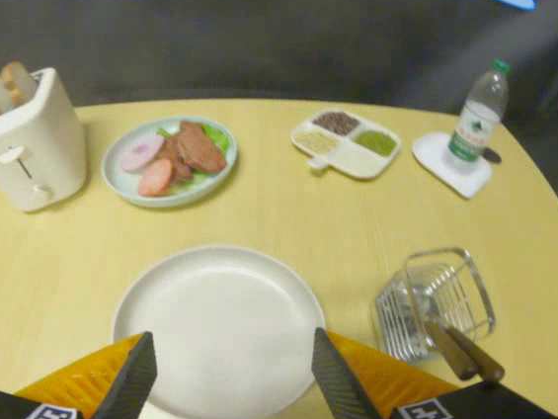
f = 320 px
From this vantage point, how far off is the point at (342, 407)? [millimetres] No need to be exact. 96 millimetres
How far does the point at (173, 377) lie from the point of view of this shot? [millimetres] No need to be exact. 243 millimetres
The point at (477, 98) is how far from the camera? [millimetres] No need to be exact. 404 millimetres
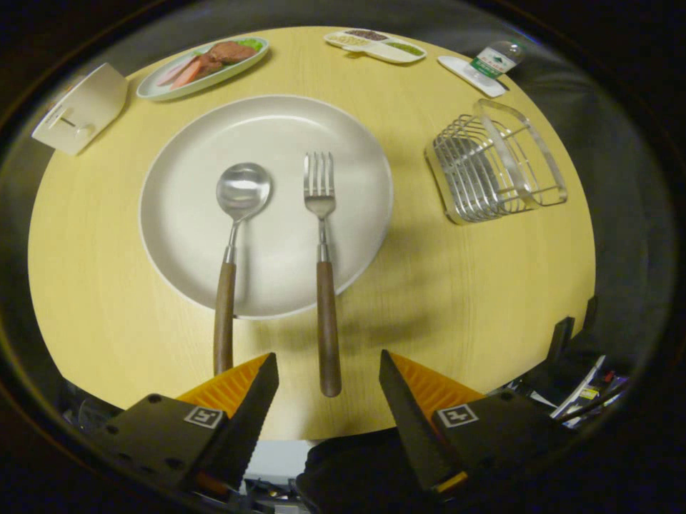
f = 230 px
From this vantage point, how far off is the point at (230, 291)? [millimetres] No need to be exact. 132 millimetres
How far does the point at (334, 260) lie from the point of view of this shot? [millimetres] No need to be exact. 171 millimetres
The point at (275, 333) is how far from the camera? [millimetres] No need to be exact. 172 millimetres
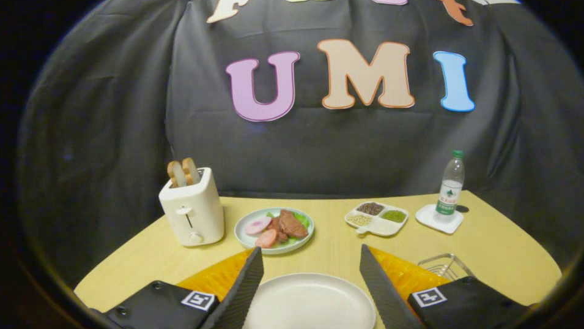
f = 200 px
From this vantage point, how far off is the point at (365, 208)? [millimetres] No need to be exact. 562 millimetres
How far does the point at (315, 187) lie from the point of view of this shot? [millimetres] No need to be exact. 740 millimetres
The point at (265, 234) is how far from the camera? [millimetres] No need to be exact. 425 millimetres
